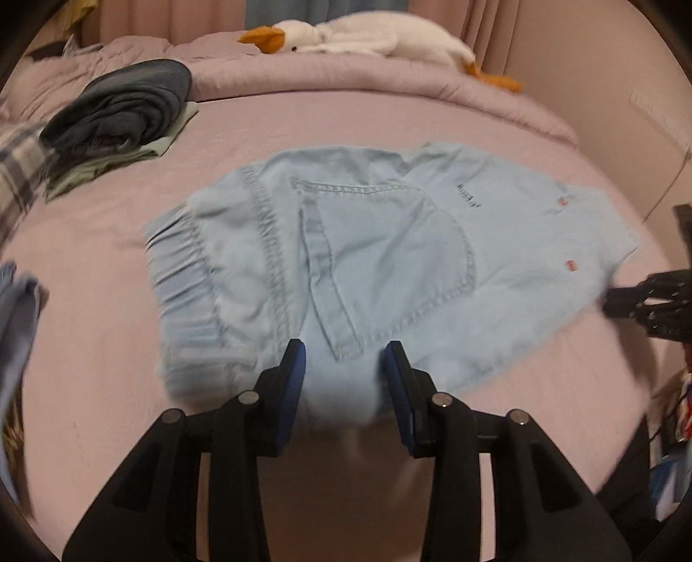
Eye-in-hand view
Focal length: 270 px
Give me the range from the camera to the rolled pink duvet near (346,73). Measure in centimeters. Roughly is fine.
approx. 37 centimeters
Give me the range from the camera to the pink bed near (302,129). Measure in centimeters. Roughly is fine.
approx. 27 centimeters
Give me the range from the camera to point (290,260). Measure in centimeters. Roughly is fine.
approx. 13 centimeters
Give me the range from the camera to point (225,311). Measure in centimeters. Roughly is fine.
approx. 11 centimeters
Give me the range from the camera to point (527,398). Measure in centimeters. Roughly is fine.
approx. 11 centimeters
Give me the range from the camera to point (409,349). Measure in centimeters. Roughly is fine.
approx. 12 centimeters
